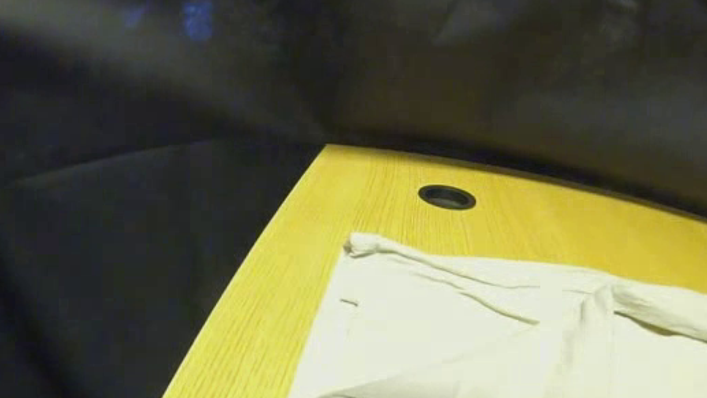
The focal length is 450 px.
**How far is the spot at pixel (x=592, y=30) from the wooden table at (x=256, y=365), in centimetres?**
46.0 cm

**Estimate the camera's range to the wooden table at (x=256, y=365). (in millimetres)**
211 mm

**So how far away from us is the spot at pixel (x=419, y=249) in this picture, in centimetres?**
33.5 cm

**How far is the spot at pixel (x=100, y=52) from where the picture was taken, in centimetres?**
37.8 cm

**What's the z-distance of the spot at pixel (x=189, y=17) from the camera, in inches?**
15.0 in

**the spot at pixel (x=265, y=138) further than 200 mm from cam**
Yep

